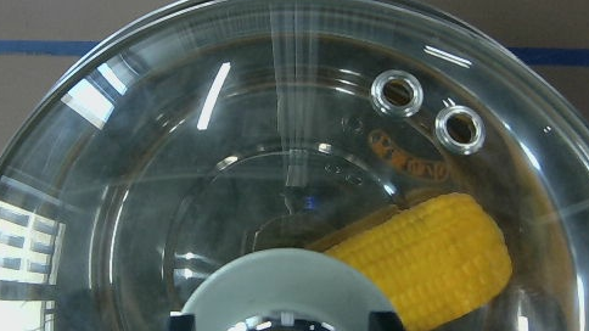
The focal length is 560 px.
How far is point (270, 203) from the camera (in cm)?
29.7
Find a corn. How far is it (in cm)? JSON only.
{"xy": [431, 252], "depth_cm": 23.0}
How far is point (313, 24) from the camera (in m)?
0.226
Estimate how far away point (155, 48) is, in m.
0.223
